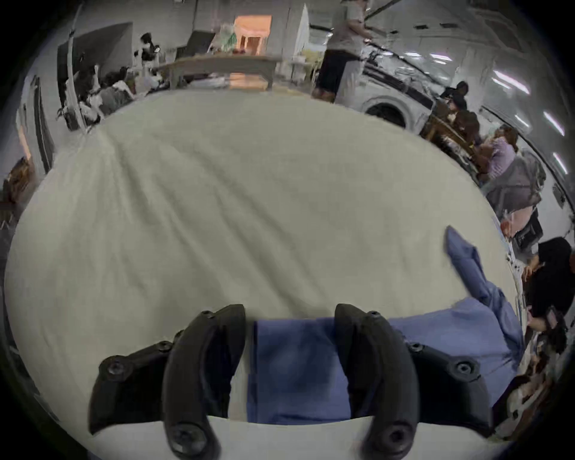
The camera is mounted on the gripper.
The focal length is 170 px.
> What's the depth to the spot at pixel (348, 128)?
Roughly 38.2 cm.
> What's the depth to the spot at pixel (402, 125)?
Roughly 89.0 cm.
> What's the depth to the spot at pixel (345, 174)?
Roughly 23.2 cm.
